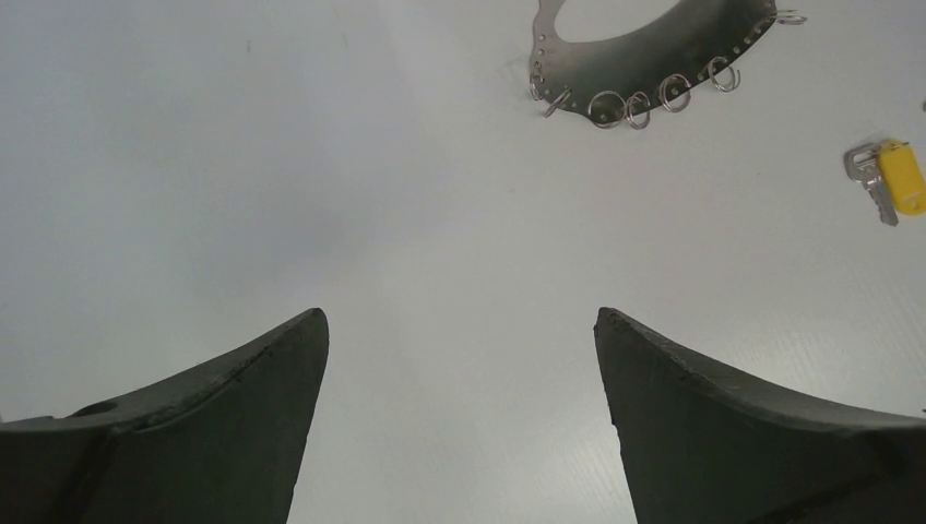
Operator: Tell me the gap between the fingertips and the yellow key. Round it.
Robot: The gap is 12 inches.
